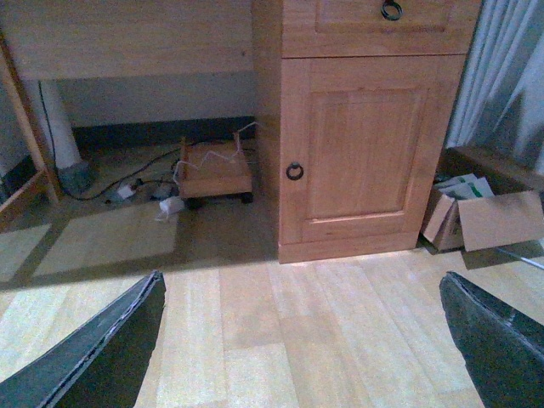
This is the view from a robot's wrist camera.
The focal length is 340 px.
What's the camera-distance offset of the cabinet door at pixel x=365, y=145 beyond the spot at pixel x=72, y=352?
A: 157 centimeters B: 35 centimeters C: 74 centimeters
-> C
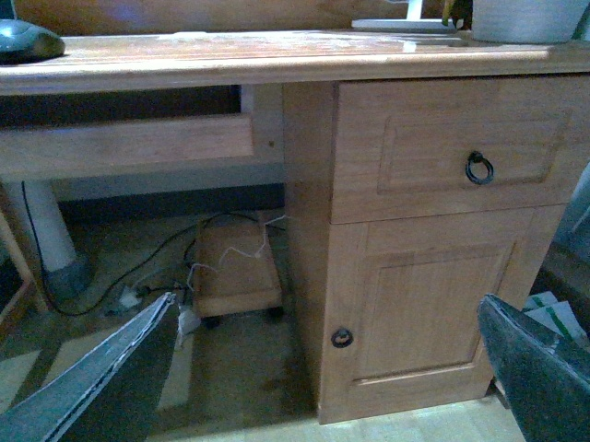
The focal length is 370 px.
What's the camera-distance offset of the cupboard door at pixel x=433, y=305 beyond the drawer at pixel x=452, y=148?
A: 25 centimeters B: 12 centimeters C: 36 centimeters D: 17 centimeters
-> D
